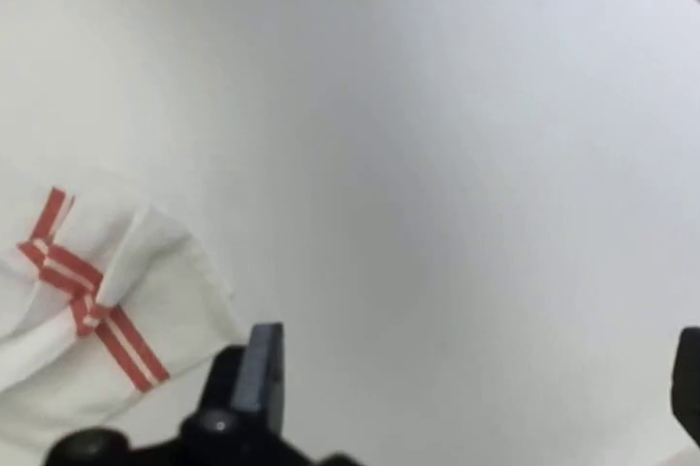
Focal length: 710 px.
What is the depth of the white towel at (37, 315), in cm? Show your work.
True size ~ 17.8 cm
Endpoints: (14, 438), (61, 188)
Apparent size = sqrt((61 - 14)**2 + (438 - 188)**2) = 254 px
Distance from the camera = focal length * true size / apparent size = 710 * 17.8 / 254 = 49.8 cm
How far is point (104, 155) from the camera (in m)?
0.475
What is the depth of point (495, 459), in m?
0.567
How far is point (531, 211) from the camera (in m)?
0.526
